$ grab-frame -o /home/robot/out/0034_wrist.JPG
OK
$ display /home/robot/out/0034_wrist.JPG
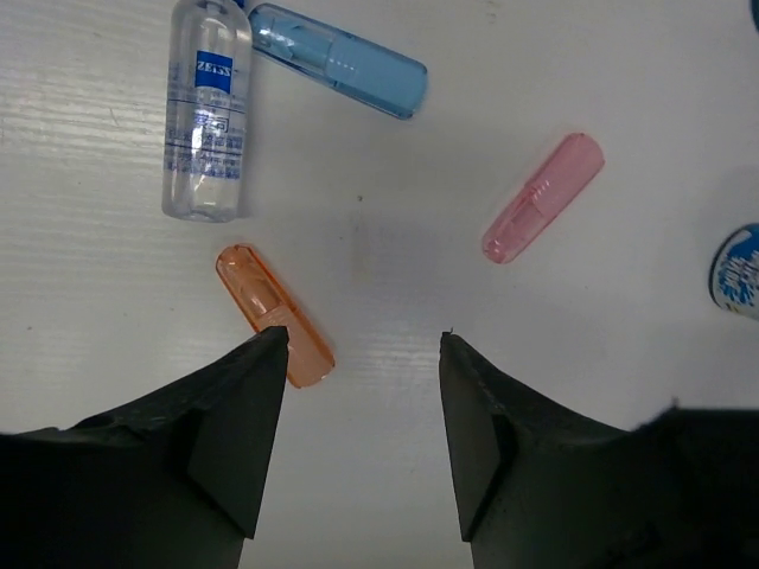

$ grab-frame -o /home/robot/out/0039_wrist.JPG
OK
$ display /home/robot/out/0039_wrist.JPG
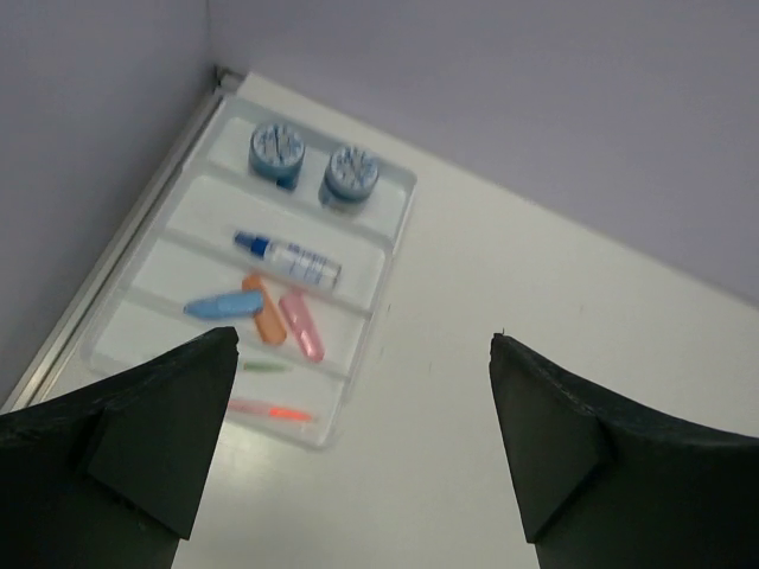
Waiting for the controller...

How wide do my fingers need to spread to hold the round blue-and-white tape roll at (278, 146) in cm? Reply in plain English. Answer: 6 centimeters
